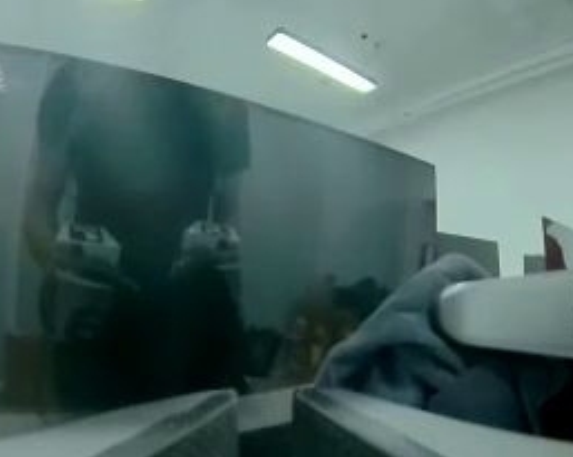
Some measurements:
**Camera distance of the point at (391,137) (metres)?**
3.896 m

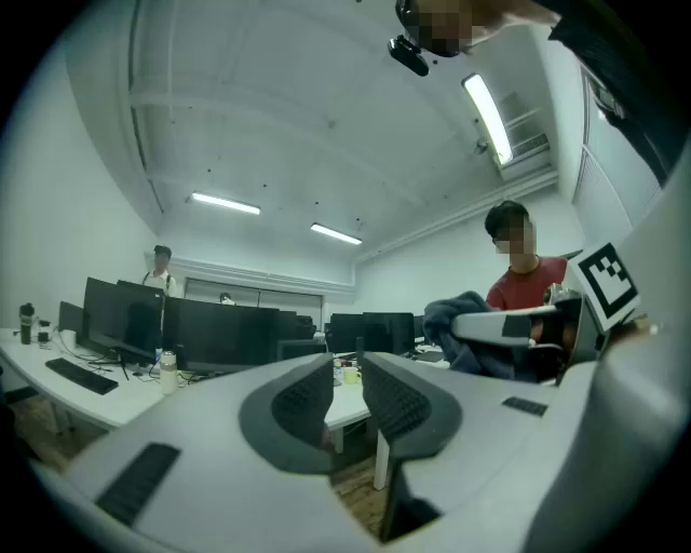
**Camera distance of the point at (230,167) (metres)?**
2.111 m

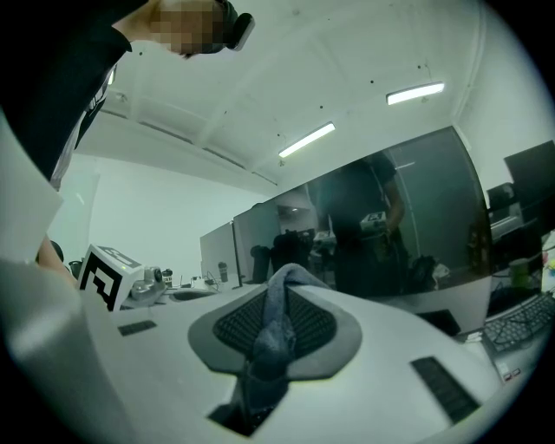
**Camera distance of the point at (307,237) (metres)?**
0.270 m

